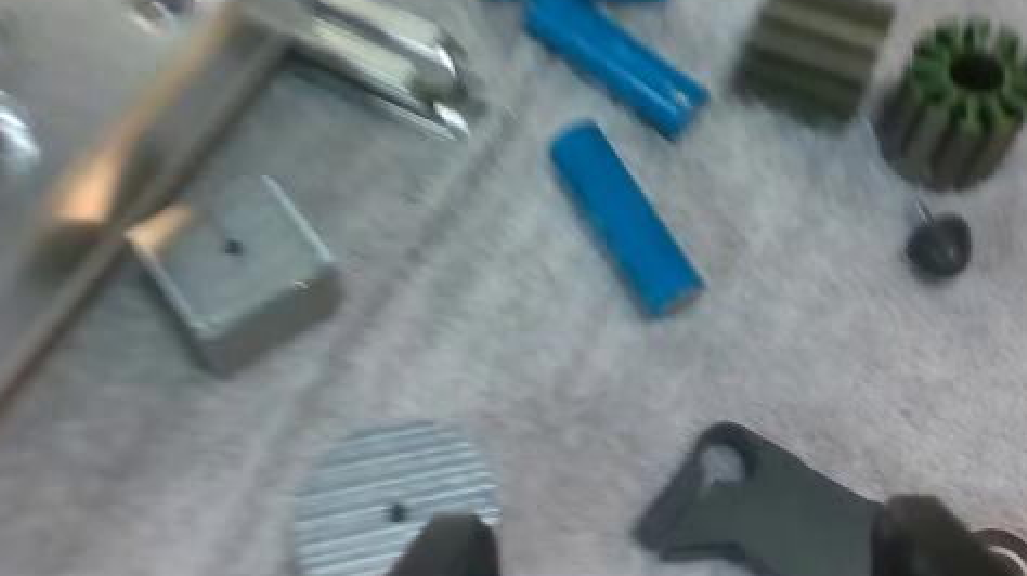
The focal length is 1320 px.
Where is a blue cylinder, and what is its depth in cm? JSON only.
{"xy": [646, 256], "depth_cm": 37.9}
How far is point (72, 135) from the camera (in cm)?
33.7
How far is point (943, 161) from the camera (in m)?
0.398
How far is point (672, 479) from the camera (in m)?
0.354
